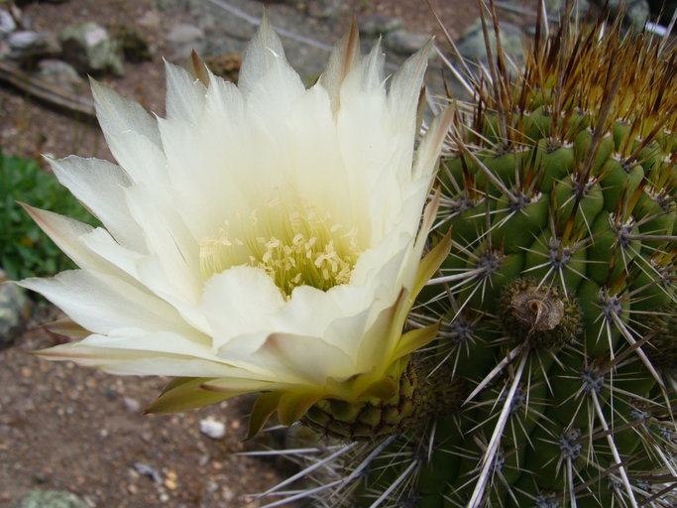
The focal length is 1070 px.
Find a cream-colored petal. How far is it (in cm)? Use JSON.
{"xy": [139, 361], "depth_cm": 28.5}
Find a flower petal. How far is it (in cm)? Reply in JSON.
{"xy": [101, 194], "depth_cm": 32.5}
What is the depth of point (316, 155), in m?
0.339
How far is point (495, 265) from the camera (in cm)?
36.8
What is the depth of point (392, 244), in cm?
29.1
